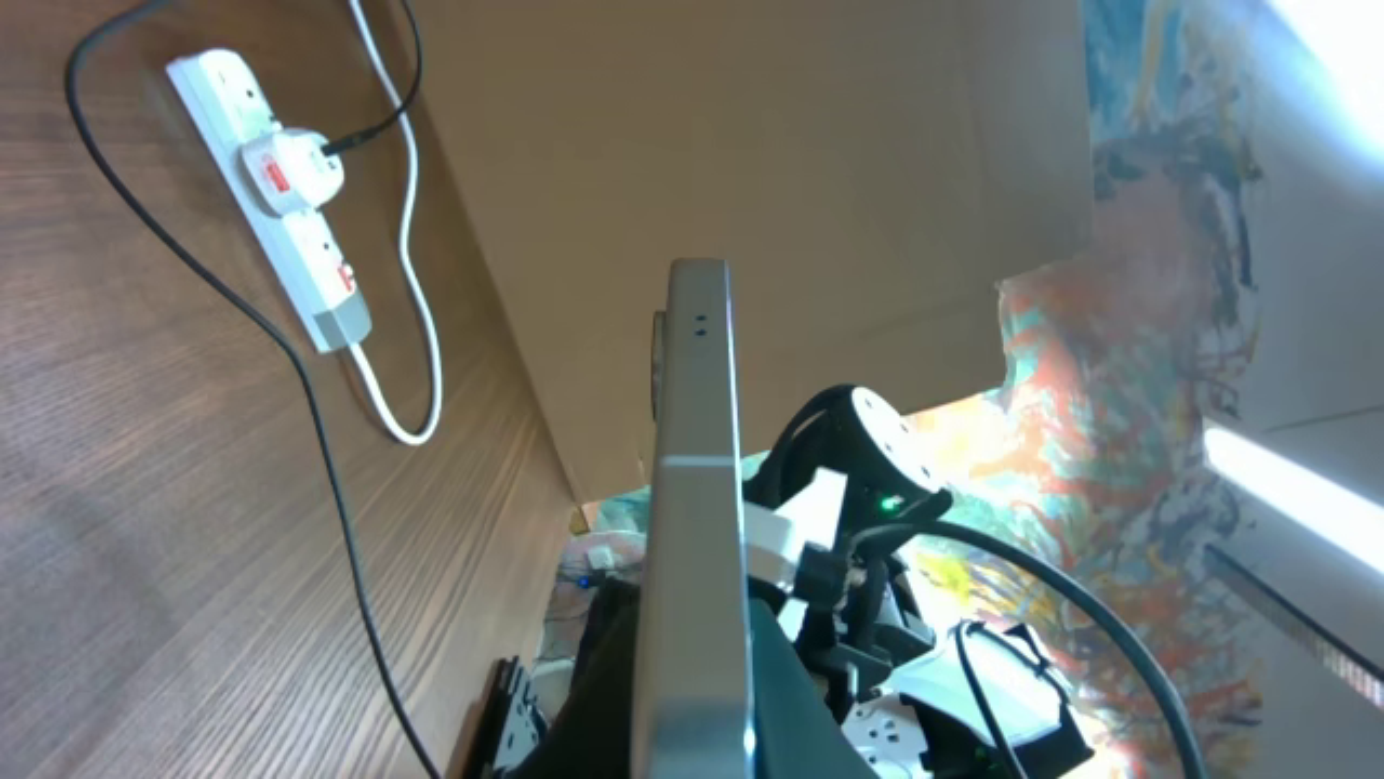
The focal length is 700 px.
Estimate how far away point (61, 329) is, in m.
0.32
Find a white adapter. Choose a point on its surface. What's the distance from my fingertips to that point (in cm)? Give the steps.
Where the fingertips would meet: pixel (686, 639), depth: about 9.5 cm
White adapter: pixel (213, 78), depth: about 43.2 cm
Forward = object depth - fingertip depth = 43.2 - 9.5 = 33.7 cm
Right of the fingertips: about -29.8 cm
Down from the fingertips: about -22.8 cm
Straight-line distance = sqrt(forward^2 + right^2 + down^2) = sqrt(33.7^2 + (-29.8)^2 + (-22.8)^2) = 50.4 cm
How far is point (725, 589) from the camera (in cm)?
6.9
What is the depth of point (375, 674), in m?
0.48
